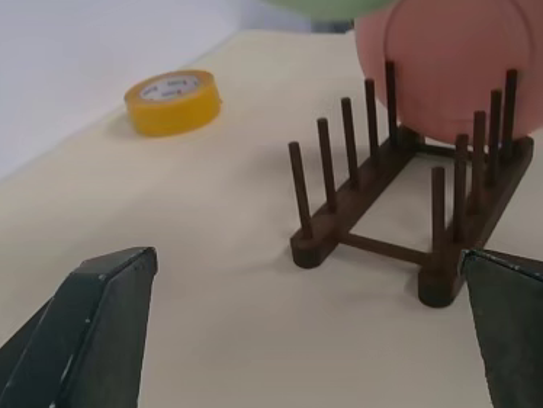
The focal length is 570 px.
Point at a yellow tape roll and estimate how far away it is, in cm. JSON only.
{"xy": [172, 103], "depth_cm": 60.6}
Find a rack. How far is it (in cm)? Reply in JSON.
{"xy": [410, 193], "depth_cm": 45.5}
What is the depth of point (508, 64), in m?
0.398
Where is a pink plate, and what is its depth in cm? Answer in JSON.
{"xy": [498, 28], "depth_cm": 38.9}
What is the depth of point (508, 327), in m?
0.088
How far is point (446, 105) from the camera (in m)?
0.440
